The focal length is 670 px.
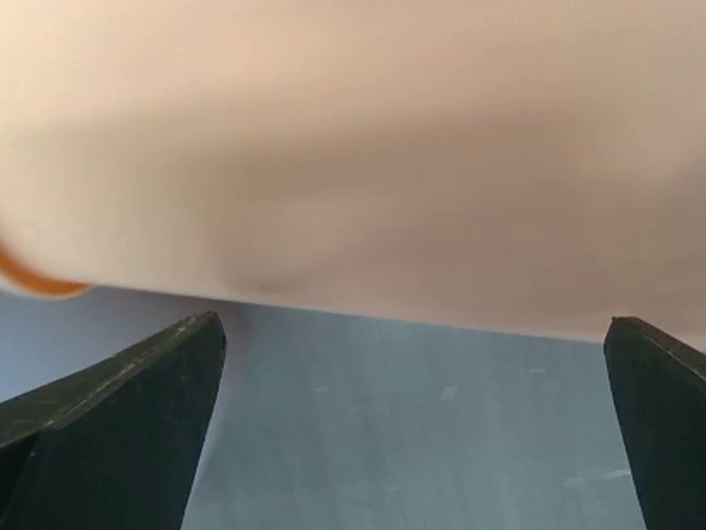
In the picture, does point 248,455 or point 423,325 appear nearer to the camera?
point 423,325

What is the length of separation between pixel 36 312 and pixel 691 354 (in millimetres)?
346

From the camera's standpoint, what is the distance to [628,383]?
0.425ft

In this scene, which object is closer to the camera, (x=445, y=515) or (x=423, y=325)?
(x=423, y=325)

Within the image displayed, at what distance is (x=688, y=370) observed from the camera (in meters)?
0.102

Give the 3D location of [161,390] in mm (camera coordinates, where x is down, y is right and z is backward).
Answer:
(22, -33, -120)

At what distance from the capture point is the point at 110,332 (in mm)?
375

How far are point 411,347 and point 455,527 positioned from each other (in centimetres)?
12.3

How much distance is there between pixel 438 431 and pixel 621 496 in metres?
0.119

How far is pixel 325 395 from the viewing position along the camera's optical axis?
1.241 ft

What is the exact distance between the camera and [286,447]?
392mm

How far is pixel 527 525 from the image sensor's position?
39.9 centimetres

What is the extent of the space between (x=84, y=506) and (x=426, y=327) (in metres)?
0.276

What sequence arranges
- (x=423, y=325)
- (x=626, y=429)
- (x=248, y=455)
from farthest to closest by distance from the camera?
(x=248, y=455) > (x=423, y=325) > (x=626, y=429)

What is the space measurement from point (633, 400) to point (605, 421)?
0.267 m

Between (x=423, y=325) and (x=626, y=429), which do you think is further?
(x=423, y=325)

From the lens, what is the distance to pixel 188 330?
0.136 m

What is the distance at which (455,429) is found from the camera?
0.380 metres

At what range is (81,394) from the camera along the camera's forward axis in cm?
10.1

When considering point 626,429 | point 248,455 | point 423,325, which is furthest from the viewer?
point 248,455

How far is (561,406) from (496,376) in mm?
42

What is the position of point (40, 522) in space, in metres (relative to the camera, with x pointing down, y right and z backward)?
(0.031, -0.037, -0.084)

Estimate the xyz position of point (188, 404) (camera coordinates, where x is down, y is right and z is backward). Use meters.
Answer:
(0.027, -0.031, -0.133)
